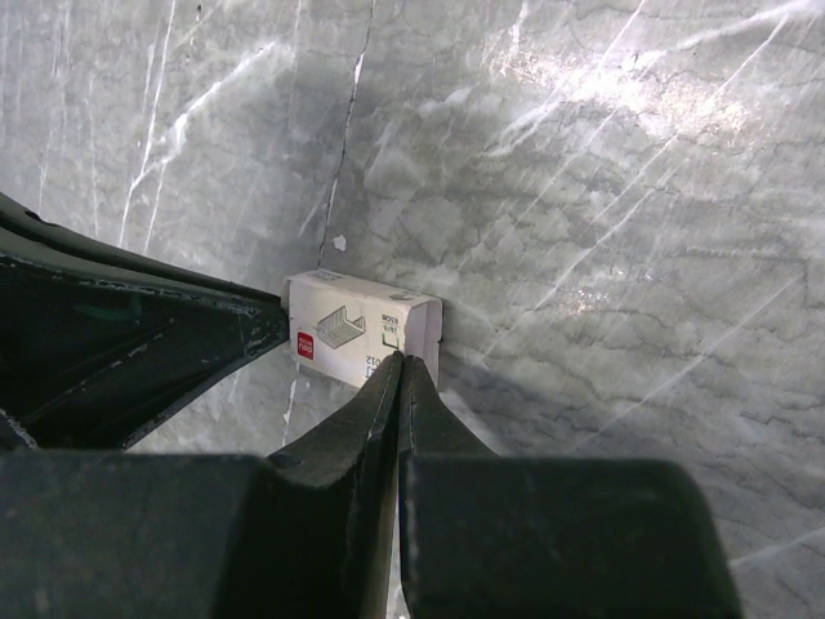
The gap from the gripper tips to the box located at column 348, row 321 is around 2.3 cm.
